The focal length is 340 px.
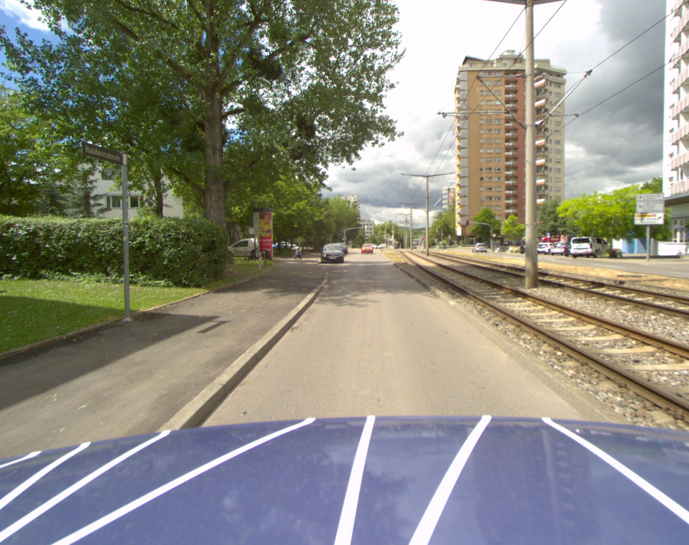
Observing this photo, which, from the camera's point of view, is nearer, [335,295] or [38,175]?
[335,295]

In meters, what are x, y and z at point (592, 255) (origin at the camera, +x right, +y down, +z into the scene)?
(22.35, -1.56, 28.88)

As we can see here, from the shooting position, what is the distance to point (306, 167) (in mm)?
17809

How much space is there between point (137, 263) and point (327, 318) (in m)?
6.02

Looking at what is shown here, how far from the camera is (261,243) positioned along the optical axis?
1061 inches

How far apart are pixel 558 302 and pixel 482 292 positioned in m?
2.71

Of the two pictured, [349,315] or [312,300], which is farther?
[312,300]

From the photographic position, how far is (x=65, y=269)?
34.8 ft

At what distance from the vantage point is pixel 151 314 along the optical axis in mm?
7647

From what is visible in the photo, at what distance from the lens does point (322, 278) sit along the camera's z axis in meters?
15.3

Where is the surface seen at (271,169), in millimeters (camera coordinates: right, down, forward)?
(-3686, -5357, 17649)

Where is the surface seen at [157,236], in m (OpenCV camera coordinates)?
(-5.19, -1.03, 10.01)

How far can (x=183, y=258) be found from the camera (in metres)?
9.85

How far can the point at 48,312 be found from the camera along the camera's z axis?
7.26m

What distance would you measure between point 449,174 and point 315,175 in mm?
25734

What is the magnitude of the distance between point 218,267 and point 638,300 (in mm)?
12754

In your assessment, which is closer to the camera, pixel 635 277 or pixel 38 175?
pixel 635 277

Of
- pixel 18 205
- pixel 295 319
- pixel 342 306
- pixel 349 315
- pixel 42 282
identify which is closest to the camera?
pixel 295 319

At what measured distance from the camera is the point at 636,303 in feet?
30.1

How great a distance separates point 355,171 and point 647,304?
14.5m

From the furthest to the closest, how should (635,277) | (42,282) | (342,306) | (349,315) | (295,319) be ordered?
(635,277)
(42,282)
(342,306)
(349,315)
(295,319)

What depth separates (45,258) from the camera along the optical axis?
10.5m

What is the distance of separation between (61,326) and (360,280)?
33.7 feet
